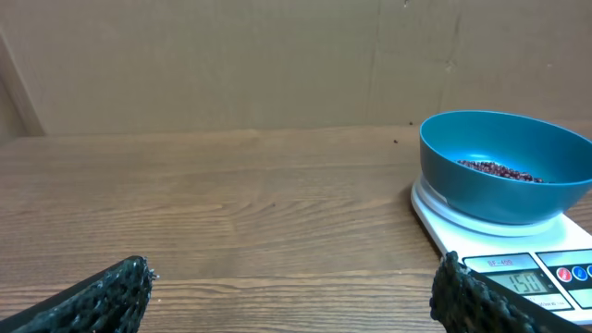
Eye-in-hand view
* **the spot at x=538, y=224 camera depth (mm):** 293
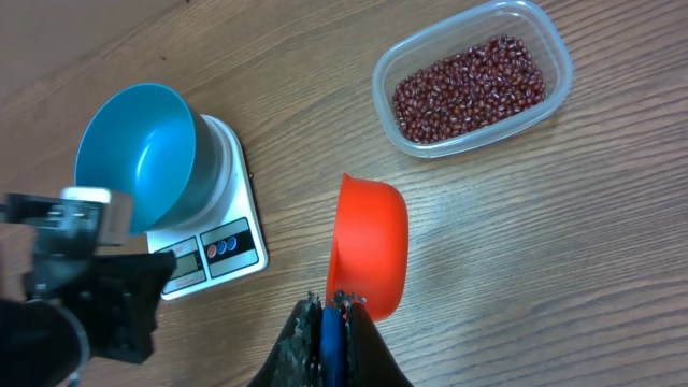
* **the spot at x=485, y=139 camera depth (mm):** 294
